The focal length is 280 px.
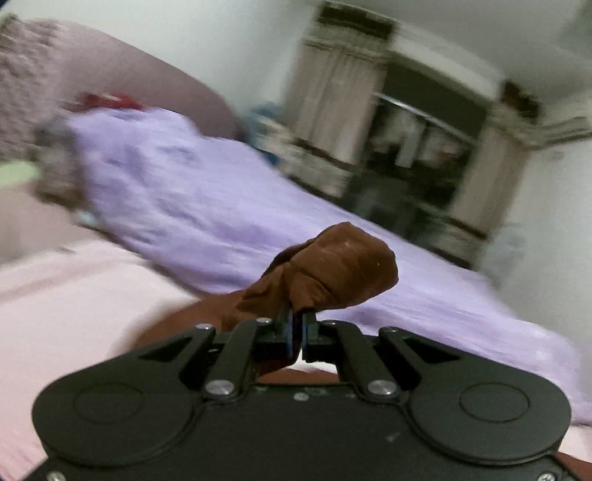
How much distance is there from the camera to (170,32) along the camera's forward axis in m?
1.150

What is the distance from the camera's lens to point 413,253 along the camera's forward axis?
1.405 m

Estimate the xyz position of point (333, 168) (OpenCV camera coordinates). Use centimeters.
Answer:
(25.7, -60.0, 229.6)

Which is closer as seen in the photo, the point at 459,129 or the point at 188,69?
the point at 188,69

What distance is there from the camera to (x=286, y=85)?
245.0 cm

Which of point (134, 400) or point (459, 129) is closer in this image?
point (134, 400)

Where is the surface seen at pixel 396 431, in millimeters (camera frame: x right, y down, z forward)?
(19, 39, 43)

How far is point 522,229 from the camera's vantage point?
1962mm

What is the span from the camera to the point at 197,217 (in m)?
0.594

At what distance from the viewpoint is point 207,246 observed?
475 mm

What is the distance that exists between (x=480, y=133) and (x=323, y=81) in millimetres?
1832

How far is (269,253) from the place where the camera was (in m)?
0.555

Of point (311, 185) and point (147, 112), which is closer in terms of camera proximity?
point (147, 112)

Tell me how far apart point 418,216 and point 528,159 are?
1557mm

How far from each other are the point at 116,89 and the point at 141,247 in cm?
80.0

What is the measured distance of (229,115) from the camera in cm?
180.8

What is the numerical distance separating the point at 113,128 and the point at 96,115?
0.073 metres
